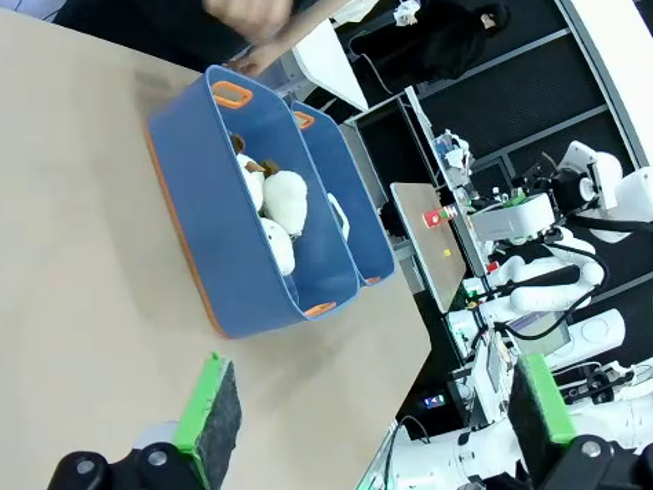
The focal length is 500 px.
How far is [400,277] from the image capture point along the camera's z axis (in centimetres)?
115.2

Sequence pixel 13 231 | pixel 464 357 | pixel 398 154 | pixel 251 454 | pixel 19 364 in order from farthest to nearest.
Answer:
pixel 398 154 → pixel 464 357 → pixel 251 454 → pixel 13 231 → pixel 19 364

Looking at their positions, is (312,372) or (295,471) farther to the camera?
(312,372)

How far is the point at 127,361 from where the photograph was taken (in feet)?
1.210

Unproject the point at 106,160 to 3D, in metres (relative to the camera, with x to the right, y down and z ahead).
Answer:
(-0.204, -0.077, 0.429)

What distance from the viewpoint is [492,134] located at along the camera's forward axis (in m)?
4.152

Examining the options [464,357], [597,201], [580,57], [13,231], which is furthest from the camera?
[580,57]

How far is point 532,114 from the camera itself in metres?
3.998

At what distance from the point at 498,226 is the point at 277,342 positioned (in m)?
0.390

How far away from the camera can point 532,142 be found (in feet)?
13.270

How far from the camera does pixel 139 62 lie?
525 millimetres

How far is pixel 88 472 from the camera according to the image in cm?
9.1

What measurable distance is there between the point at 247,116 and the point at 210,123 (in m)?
0.189

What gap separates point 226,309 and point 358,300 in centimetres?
41.9

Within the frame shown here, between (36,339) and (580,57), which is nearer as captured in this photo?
(36,339)

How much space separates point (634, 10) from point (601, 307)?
274.8 centimetres

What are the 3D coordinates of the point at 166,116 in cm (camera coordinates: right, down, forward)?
(-16.6, -13.1, 48.5)

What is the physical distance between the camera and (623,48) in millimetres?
3540

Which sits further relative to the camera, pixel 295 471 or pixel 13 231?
pixel 295 471

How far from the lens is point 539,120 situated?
3.987m

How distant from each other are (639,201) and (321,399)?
624 millimetres

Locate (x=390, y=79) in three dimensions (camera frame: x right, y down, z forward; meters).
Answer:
(0.338, -0.890, 2.565)

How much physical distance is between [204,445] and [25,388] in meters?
0.239
